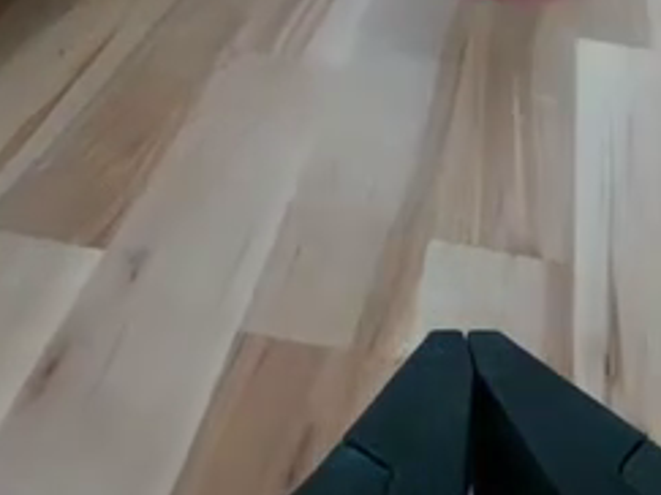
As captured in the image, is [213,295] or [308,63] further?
[308,63]

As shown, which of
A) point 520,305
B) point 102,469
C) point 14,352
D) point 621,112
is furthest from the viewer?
point 621,112

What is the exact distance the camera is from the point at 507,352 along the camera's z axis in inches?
3.86

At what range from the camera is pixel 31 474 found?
0.658ft

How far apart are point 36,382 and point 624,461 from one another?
0.177 m

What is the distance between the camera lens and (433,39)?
14.08 inches

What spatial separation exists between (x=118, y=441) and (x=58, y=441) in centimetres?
1.3

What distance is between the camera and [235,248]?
258mm

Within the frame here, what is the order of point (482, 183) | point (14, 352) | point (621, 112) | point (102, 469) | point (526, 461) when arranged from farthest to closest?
1. point (621, 112)
2. point (482, 183)
3. point (14, 352)
4. point (102, 469)
5. point (526, 461)

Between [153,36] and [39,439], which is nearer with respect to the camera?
[39,439]

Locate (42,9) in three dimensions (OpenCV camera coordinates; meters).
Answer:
(-0.113, -0.094, 0.351)

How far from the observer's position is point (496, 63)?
346 millimetres

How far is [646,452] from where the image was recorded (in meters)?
0.071

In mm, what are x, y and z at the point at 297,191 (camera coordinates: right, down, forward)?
(-10, -18, 279)

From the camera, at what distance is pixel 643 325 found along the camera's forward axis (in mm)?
244

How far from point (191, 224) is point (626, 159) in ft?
0.500

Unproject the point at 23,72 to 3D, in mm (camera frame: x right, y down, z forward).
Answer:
(-109, -63, 319)

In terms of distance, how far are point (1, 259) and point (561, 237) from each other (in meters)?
0.164

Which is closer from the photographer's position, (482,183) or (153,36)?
(482,183)

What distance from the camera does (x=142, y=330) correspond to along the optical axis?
233 mm

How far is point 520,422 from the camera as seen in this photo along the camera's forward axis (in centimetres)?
7.8

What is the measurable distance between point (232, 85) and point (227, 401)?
0.464 feet

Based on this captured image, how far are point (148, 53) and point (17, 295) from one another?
12.7 cm
